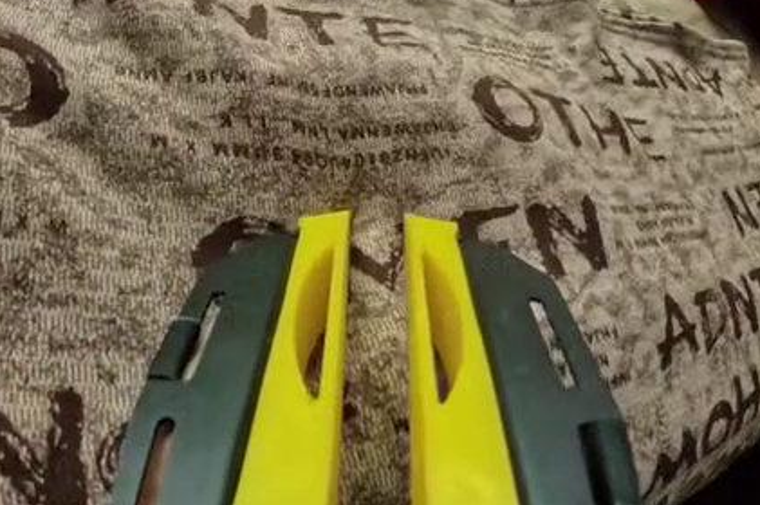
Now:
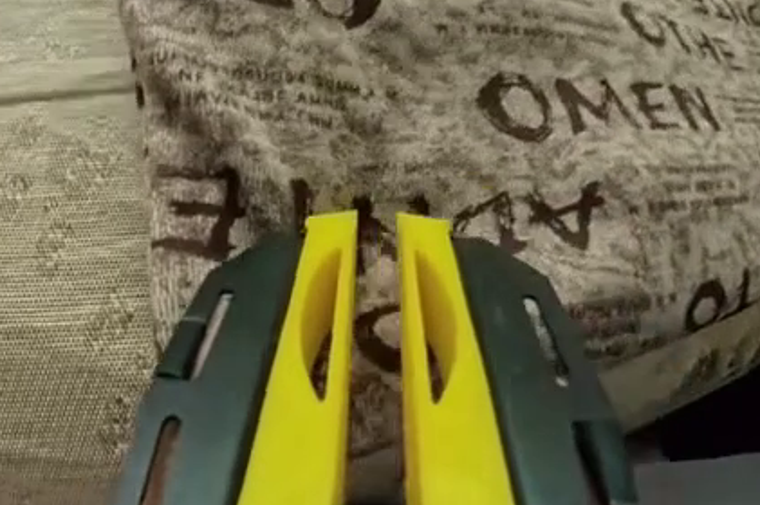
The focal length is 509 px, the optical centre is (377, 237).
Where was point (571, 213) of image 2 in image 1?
hidden
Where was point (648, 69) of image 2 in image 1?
[498, 177]
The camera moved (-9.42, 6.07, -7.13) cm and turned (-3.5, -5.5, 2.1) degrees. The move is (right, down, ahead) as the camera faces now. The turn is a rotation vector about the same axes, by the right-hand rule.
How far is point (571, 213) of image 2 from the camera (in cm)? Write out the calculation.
Match in image 1: hidden, so can't triangulate
Depth ≈ 21.1 cm
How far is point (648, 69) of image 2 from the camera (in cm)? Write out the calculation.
Match in image 1: (498, 177)
Lens distortion: too large to triangulate
Depth ≈ 27.1 cm
